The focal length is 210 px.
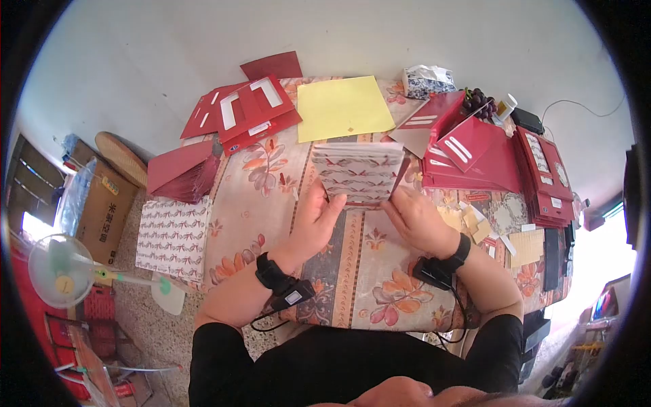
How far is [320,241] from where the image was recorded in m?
0.28

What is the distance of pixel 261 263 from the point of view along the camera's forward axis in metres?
0.29

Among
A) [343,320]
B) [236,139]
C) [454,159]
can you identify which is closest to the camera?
[343,320]

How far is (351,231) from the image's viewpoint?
353 mm

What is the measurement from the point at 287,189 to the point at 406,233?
0.23m

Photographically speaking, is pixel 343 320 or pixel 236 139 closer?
pixel 343 320

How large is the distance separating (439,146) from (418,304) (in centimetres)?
31.2

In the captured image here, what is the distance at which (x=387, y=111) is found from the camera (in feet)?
1.45

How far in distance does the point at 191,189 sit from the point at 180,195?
1.67 inches

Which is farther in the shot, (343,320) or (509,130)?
(509,130)

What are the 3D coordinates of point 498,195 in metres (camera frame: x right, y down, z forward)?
(0.377, -0.004, 0.331)

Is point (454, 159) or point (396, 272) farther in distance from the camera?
point (454, 159)

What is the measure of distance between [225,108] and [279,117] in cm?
17.6

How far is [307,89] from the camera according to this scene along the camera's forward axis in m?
0.50

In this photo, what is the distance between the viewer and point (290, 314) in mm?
315

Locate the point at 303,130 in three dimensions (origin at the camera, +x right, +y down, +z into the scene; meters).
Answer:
(-0.043, -0.148, 0.444)

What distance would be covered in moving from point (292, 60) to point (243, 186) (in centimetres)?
36.9

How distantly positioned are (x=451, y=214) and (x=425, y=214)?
12.3 centimetres

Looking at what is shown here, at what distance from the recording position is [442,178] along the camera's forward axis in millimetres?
357

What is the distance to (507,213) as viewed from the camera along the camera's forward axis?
305 mm

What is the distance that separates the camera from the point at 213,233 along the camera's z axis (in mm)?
381

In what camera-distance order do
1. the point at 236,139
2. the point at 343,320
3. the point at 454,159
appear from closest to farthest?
the point at 343,320 < the point at 454,159 < the point at 236,139

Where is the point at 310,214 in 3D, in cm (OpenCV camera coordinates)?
(-1.7, 2.2, 28.2)
